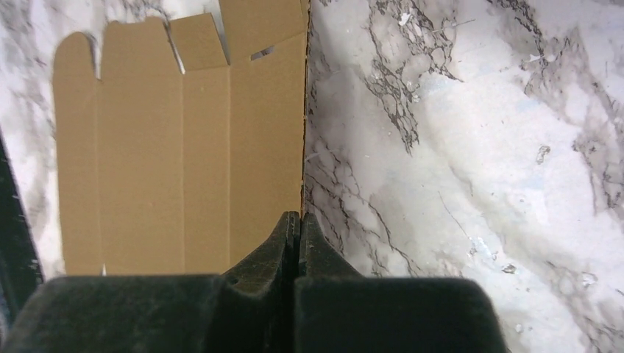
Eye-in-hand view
the point at (x=243, y=90) depth from viewpoint:
24.0 cm
point-to-point distance the point at (x=487, y=90)–the point at (x=279, y=140):
14.3 cm
camera-to-point at (x=487, y=90) distance:
20.9 cm
the point at (x=499, y=136) camera range:
20.9 cm
depth at the point at (x=381, y=44):
22.3 cm
